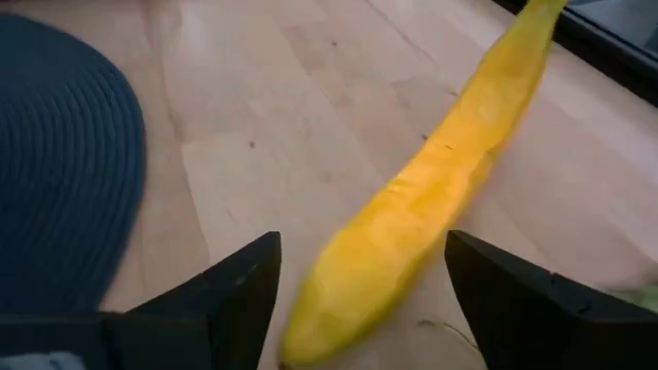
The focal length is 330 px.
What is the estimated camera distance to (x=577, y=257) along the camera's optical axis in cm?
15.2

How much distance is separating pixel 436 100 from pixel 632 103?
137 mm

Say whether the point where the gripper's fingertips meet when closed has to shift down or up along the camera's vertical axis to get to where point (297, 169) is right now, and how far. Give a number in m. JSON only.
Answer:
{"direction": "up", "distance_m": 0.028}

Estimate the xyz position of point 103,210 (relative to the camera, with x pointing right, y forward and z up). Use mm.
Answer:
(-102, 148, -11)

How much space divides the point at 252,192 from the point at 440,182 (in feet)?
0.286

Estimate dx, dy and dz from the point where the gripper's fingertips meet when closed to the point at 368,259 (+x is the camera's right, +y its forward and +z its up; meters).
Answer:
(0.002, 0.002, -0.006)

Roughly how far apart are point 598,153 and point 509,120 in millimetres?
82

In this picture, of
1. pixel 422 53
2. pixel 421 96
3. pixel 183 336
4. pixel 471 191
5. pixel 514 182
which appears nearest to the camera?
pixel 183 336

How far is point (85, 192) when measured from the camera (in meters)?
0.152

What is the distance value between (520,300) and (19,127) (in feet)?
0.764

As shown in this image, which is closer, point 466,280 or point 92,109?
point 466,280

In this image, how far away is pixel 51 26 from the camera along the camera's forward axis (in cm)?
22.3

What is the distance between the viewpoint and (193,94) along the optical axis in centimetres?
20.0

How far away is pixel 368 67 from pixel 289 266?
150 millimetres

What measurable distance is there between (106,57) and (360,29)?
0.177m

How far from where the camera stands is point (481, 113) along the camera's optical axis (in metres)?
0.156

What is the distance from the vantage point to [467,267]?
91mm

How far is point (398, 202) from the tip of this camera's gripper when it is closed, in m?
0.025

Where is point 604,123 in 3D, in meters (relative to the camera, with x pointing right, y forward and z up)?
(0.173, 0.207, 0.040)

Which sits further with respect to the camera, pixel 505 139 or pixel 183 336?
pixel 505 139

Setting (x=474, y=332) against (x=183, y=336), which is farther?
(x=474, y=332)

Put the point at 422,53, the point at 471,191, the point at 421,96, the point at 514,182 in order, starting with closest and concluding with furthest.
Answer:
the point at 471,191
the point at 514,182
the point at 421,96
the point at 422,53

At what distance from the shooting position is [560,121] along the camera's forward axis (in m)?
0.206

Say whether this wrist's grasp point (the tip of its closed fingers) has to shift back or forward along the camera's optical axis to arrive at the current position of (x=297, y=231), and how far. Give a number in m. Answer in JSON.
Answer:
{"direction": "forward", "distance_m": 0.042}

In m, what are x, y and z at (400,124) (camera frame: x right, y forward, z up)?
(0.041, 0.196, 0.036)

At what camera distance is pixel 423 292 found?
0.138 metres

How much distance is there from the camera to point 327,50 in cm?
23.4
